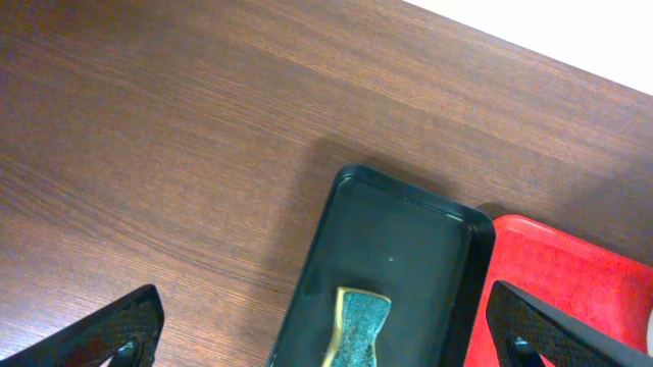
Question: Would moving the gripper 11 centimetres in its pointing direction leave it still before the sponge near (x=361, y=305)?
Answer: yes

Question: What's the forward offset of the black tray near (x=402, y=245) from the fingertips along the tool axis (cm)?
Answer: 24.3

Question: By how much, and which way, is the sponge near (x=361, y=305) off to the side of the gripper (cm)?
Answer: right 3.5

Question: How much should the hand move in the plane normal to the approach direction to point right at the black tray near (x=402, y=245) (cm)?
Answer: right 8.7, then down 16.0

